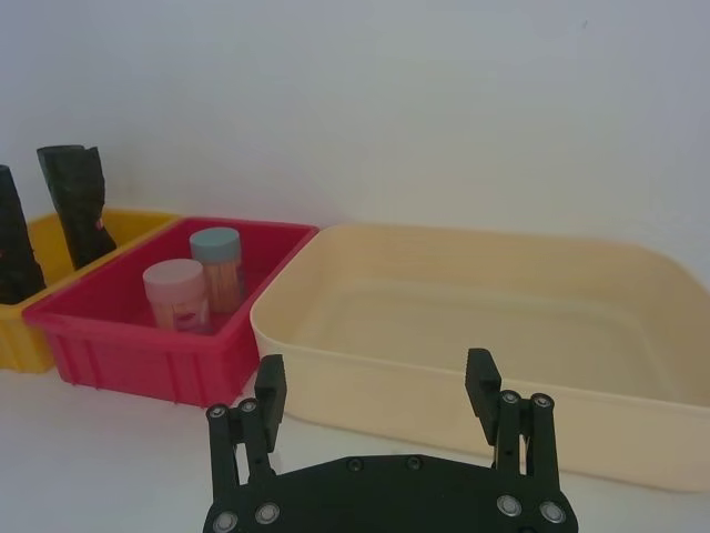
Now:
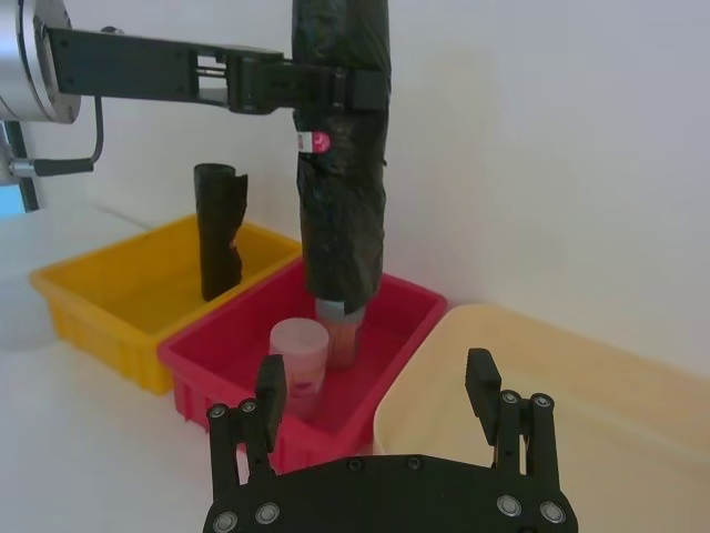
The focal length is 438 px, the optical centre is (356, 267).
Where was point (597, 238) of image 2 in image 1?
[424, 137]
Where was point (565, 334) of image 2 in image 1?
[423, 231]
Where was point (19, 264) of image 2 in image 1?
out of view
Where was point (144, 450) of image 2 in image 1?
[32, 418]
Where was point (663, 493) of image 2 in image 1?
[522, 333]
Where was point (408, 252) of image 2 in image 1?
[275, 196]
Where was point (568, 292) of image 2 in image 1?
[416, 193]
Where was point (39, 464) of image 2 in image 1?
out of view
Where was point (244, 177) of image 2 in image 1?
[94, 149]
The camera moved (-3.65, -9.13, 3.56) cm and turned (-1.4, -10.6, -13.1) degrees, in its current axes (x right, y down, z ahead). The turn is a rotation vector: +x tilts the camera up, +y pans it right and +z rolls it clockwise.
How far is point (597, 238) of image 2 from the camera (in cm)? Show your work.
In image 1: (424, 137)
Lens distortion: small
Corrected for the turn = (424, 137) rotated by (1.4, 10.6, 13.1) degrees = (542, 148)
Parallax in y = 148 - 238 = -90 px
Pixels from centre = 148 - 267 = -119 px
Depth = (focal length * move down - pixels from centre * move ahead) / parallax = (438 * (-9.13) - (-119) * 3.56) / (-90) = (-3998.94 - (-423.64)) / (-90) = -3575.3 / (-90) = 39.7 cm
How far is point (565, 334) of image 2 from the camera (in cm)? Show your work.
In image 1: (423, 231)
Lens distortion: small
Corrected for the turn = (423, 231) rotated by (1.4, 10.6, 13.1) degrees = (517, 245)
Parallax in y = 245 - 334 = -89 px
Pixels from centre = 245 - 267 = -22 px
Depth = (focal length * move down - pixels from centre * move ahead) / parallax = (438 * (-9.13) - (-22) * 3.56) / (-89) = (-3998.94 - (-78.32)) / (-89) = -3920.62 / (-89) = 44.1 cm
